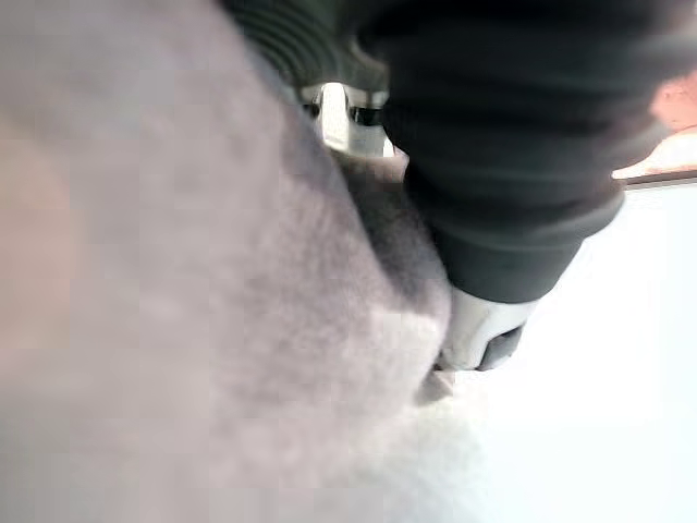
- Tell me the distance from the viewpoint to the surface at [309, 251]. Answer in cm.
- 6.8 centimetres
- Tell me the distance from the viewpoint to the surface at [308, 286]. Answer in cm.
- 6.8 centimetres
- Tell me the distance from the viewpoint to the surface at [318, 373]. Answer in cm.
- 9.3 centimetres
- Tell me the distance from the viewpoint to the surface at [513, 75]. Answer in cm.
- 6.1 centimetres
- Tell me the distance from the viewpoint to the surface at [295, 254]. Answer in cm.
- 6.6 centimetres
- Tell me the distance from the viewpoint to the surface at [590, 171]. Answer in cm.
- 7.3 centimetres
